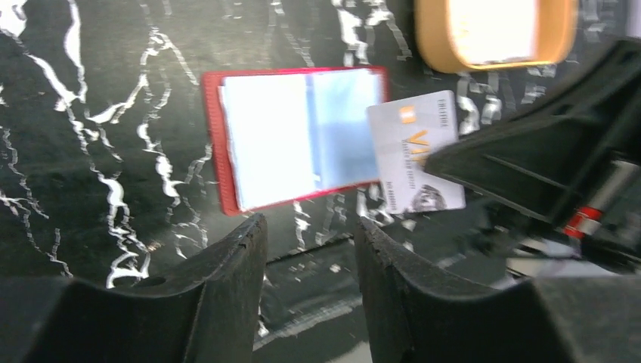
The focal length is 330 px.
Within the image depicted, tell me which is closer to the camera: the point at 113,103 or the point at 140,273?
the point at 113,103

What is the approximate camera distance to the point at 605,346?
0.03 meters

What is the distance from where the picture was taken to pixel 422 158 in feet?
0.72

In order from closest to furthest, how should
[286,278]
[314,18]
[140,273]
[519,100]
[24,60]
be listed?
[24,60]
[140,273]
[314,18]
[286,278]
[519,100]

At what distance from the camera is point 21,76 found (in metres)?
0.18

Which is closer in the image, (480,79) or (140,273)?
(140,273)

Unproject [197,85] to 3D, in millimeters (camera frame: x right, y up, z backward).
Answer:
(-81, 69, -224)

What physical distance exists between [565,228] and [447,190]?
0.226 feet

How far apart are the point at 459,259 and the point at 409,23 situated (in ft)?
0.88

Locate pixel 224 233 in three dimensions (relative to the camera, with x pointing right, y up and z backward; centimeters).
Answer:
(-6.9, -3.7, -25.0)

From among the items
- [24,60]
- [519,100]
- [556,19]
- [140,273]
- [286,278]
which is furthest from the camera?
[519,100]

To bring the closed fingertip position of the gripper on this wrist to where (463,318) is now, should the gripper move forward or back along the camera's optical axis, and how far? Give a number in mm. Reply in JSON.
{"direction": "back", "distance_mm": 105}

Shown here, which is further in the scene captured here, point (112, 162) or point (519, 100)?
point (519, 100)

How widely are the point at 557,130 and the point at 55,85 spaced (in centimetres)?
28.8

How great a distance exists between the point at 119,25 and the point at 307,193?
171mm

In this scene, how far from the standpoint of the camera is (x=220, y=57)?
0.747 ft

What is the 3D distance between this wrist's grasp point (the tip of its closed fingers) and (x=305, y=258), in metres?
0.15

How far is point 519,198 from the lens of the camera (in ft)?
0.67

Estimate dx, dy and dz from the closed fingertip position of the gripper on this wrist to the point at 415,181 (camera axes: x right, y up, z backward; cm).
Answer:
(7.3, 2.0, -8.0)

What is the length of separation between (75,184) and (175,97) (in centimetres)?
8.2

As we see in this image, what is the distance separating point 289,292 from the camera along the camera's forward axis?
28.9cm

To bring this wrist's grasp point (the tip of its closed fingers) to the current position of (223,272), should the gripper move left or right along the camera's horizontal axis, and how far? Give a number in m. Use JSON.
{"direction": "left", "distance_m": 0.021}

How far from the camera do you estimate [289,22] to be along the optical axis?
0.25 meters

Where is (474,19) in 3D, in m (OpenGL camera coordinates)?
(0.155, 0.161, -0.315)

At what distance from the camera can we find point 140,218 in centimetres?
22.1

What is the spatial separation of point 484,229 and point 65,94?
43.0 centimetres

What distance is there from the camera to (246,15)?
0.760 ft
